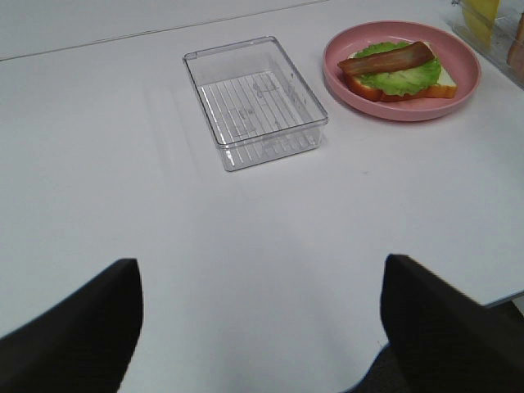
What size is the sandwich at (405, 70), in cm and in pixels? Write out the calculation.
True span ~ 13.1 cm
Edges: (343, 74), (444, 68)
Span in the image = sqrt((444 - 343)**2 + (74 - 68)**2) = 101 px
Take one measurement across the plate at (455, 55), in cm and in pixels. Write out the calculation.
True span ~ 20.3 cm
Edges: (324, 62), (479, 79)
Span in the image = sqrt((479 - 324)**2 + (79 - 62)**2) = 156 px
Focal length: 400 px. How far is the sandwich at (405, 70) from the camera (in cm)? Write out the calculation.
Depth = focal length * true span / span in the image = 400 * 13.1 / 101 = 51.9 cm
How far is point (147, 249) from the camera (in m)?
0.407
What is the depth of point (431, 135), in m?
0.505
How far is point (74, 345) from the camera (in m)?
0.080
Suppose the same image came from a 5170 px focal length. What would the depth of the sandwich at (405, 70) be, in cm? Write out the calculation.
Depth = focal length * true span / span in the image = 5170 * 13.1 / 101 = 670.6 cm
